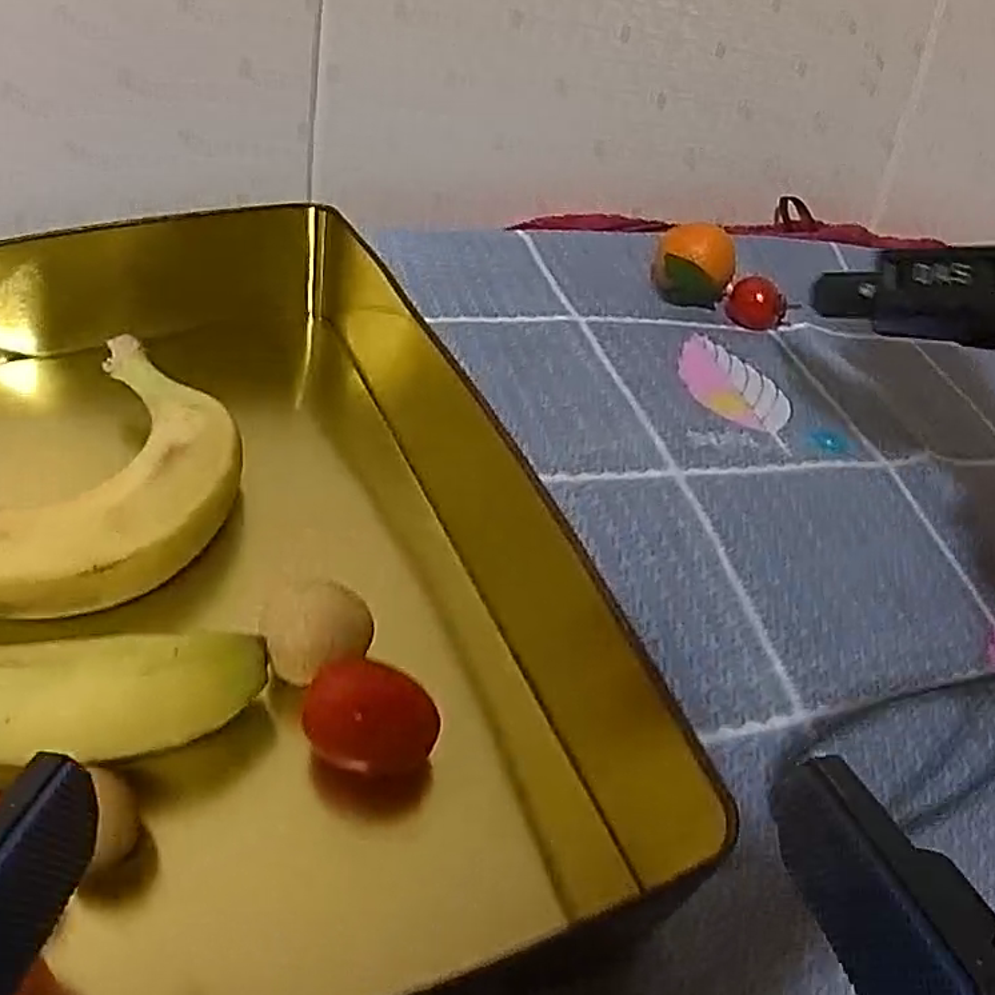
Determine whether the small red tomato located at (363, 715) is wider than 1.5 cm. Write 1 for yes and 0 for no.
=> 1
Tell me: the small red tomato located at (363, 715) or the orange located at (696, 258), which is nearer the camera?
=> It's the small red tomato.
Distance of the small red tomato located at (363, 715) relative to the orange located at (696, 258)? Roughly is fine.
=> Approximately 0.29 m.
